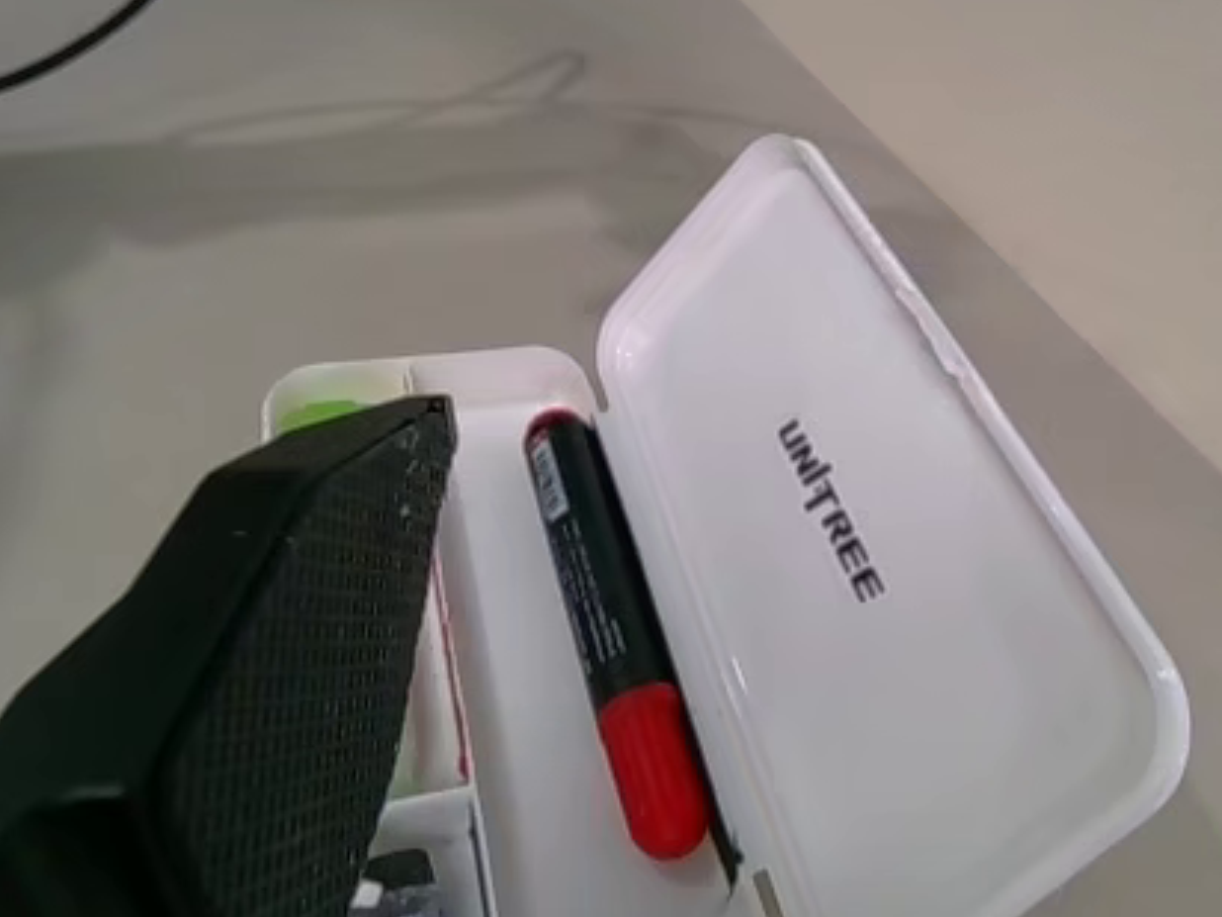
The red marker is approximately 1.8 centimetres in width.
